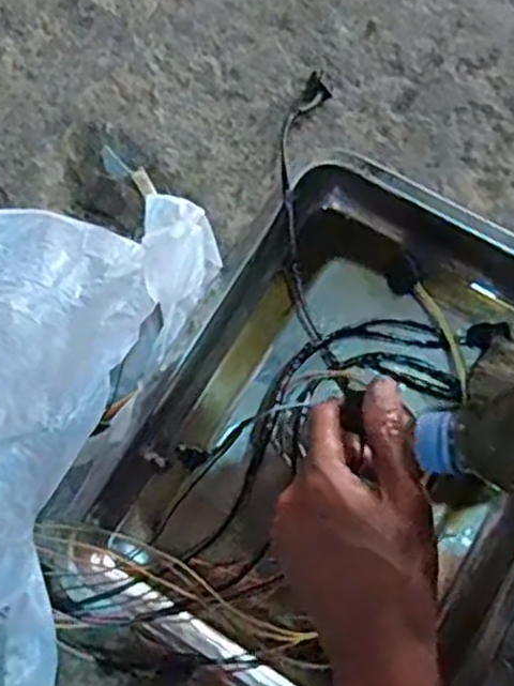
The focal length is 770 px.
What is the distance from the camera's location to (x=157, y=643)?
469 millimetres

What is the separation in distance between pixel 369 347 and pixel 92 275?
200 mm

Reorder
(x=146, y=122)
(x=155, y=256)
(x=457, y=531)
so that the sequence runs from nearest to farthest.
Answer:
(x=155, y=256), (x=457, y=531), (x=146, y=122)

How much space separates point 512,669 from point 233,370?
0.869ft

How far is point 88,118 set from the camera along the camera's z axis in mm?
588

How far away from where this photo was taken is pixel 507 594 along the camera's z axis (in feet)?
1.736

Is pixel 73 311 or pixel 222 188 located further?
pixel 222 188

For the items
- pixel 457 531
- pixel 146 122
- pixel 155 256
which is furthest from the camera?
pixel 146 122

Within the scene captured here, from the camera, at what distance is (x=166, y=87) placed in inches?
23.57

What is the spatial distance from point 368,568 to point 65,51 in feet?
1.475

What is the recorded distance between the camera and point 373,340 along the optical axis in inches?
21.90

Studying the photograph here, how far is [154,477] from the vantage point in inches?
21.07

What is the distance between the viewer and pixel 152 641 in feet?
1.539

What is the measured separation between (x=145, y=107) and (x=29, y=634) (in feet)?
1.266

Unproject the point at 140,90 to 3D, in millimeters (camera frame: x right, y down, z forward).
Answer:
(-91, -198, 595)

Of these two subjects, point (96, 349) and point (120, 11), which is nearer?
point (96, 349)

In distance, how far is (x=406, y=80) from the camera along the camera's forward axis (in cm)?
61.0

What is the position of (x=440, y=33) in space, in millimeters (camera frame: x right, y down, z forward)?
(144, -246, 622)

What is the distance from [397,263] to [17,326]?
10.61 inches

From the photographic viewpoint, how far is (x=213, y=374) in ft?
1.823

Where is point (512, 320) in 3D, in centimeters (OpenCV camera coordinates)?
(17.8, -1.6, 56.3)

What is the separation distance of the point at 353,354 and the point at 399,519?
16.9cm
